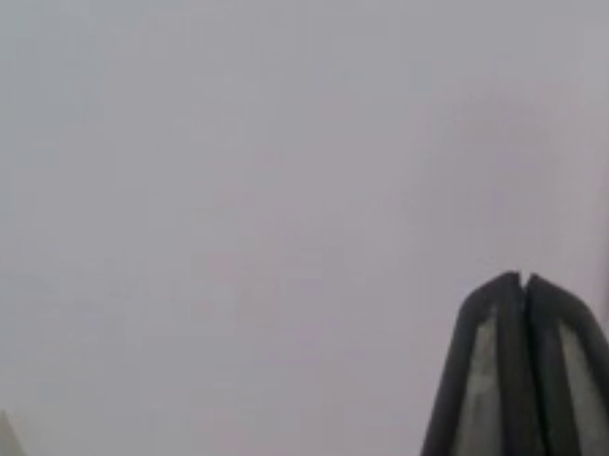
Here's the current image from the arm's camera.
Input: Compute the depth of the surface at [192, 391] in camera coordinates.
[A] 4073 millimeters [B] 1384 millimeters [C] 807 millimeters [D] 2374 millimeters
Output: C
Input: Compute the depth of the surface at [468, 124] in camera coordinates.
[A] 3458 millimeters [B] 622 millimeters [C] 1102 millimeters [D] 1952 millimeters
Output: B
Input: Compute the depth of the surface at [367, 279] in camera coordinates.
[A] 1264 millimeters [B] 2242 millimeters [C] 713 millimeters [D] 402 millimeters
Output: C
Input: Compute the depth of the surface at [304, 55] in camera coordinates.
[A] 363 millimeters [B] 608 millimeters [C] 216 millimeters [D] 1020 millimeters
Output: B
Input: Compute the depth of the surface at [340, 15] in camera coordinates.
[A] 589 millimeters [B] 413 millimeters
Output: A
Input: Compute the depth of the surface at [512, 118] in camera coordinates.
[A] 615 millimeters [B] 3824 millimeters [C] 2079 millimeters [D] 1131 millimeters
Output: A
